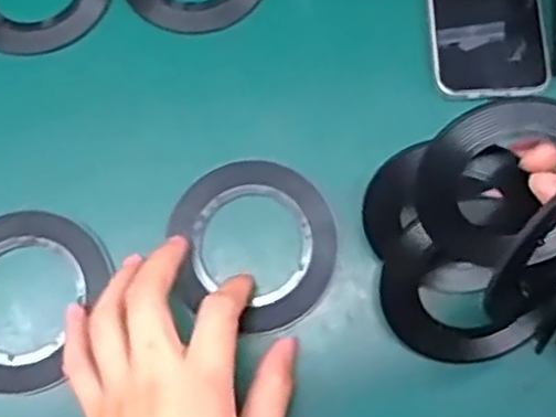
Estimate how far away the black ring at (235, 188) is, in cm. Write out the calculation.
Edges: (252, 160), (252, 334)
Physical span ≈ 10.3 cm
Apparent span = 334 - 160 = 174 px
Focal length ≈ 740 px
Depth = focal length × physical span / apparent span = 740 × 10.3 / 174 = 43.8 cm
